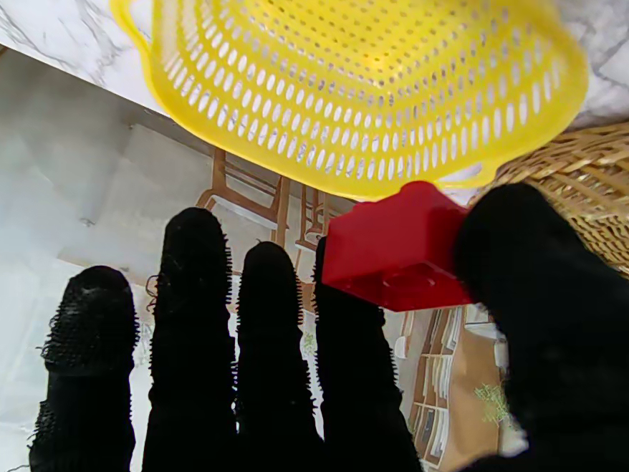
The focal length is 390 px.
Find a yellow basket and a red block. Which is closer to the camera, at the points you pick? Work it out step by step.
Yellow basket: at (372, 95), depth ≈ 24.1 cm
Red block: at (387, 263), depth ≈ 8.6 cm
Depths: 8.6 < 24.1
Closer to the camera: red block
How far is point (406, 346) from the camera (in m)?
0.89
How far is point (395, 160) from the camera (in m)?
0.24
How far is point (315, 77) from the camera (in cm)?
23.9
